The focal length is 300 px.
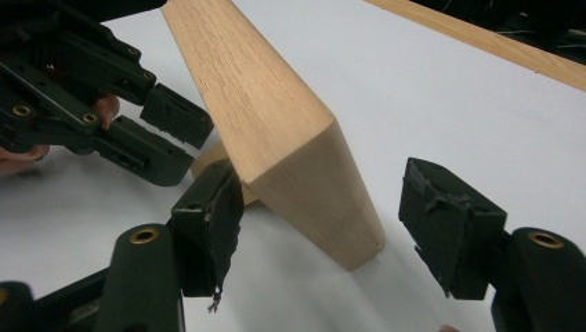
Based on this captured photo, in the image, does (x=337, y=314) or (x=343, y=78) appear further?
(x=343, y=78)

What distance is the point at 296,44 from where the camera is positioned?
1.120 ft

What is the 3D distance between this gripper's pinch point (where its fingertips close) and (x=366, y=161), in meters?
0.123

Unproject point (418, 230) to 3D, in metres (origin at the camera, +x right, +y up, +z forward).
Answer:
(0.037, -0.019, 0.089)

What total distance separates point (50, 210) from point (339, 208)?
0.669ft

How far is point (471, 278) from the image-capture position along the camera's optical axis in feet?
0.238

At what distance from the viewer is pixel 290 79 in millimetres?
86

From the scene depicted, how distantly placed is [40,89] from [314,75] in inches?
8.83

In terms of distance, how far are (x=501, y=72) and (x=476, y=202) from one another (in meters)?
0.299

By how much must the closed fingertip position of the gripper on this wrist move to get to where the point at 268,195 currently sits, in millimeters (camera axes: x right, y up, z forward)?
(-15, -2, -30)

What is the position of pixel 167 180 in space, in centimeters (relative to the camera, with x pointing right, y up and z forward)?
(-6.3, -0.8, 15.1)

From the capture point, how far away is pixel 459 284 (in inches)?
2.86

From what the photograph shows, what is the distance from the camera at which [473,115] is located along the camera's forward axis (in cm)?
25.6

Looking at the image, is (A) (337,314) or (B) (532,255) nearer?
(B) (532,255)

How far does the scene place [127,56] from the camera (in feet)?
0.581

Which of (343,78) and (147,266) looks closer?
(147,266)

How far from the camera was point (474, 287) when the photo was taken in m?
0.073

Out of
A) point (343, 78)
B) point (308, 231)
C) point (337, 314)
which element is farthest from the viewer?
point (343, 78)

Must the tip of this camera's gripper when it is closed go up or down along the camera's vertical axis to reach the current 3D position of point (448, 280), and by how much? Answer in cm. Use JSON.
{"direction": "down", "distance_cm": 2.2}

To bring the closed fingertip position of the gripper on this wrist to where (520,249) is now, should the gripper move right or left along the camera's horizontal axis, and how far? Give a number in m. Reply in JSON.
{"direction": "right", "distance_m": 0.039}

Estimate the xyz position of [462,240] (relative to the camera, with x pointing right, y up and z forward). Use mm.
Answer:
(40, -18, 70)

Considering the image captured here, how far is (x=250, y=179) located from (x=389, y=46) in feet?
1.042

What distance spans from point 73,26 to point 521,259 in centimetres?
21.9

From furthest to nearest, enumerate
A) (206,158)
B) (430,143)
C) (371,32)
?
(371,32), (430,143), (206,158)

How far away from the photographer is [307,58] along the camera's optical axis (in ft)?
1.055

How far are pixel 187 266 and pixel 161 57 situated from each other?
32.2 centimetres

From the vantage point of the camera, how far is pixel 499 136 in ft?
0.786
